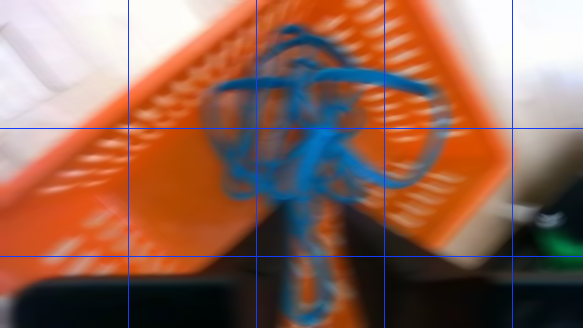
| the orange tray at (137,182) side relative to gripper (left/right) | left |
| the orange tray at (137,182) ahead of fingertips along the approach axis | 26 mm |
